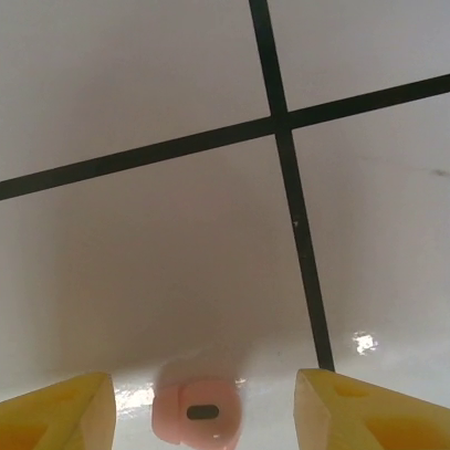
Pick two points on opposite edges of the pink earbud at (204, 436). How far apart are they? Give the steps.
Physical span ≈ 1.9 cm
Edge pixels: (157, 436), (238, 436)
Span in the image = 238 - 157 = 81 px
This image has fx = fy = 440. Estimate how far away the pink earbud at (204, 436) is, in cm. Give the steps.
Distance = focal length · physical span / span in the image = 440 · 1.9 / 81 = 10.3 cm
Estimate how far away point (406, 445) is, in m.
0.072
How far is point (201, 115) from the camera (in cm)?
9.5
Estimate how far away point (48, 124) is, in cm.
9.2
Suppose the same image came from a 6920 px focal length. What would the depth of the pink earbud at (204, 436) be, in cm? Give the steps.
Distance = focal length · physical span / span in the image = 6920 · 1.9 / 81 = 162.3 cm
